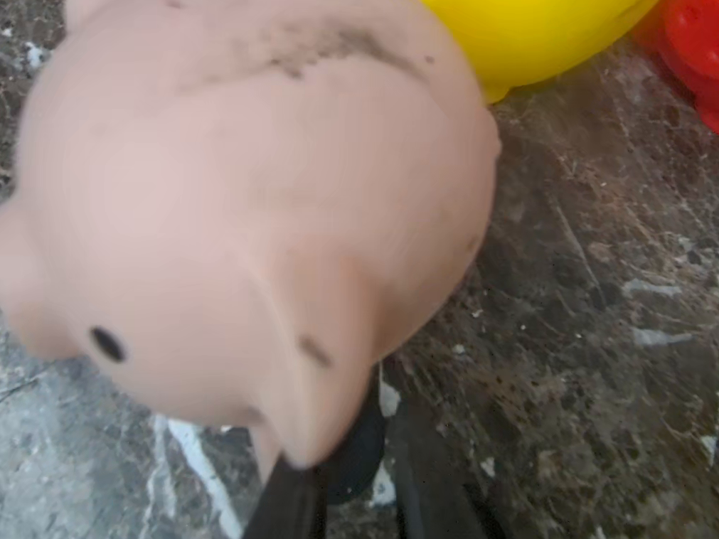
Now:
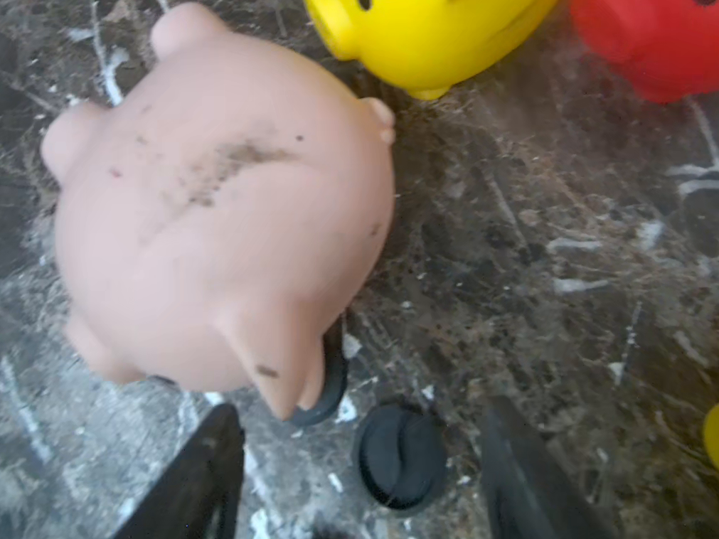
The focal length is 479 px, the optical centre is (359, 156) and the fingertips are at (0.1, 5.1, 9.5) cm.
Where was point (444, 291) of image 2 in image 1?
[505, 334]
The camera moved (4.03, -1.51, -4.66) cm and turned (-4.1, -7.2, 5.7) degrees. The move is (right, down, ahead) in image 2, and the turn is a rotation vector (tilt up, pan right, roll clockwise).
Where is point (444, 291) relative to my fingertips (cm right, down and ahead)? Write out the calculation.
Match in image 1: (505, 334)
Lens distortion: small
With the camera's turn undone = (505, 334) rotated by (4.1, 7.2, -5.7) degrees = (585, 285)
Parallax in x = 585 - 444 = 141 px
Pixels from centre = 585 - 359 = 226 px
Depth = (focal length * move right - pixels from centre * move ahead) / parallax = (479 * 4.03 - 226 * (-4.66)) / 141 = (1930.37 - (-1053.16)) / 141 = 2983.53 / 141 = 21.2 cm
Right of the camera: about 3.8 cm
Down from the camera: about 5.5 cm
From the fingertips = (right, down, depth) - fingertips = (3.8, 5.5, 21.2) - (0.1, 5.1, 9.5) = (3.7, 0.4, 11.7) cm
If I closed now, would that point be between the fingertips? no
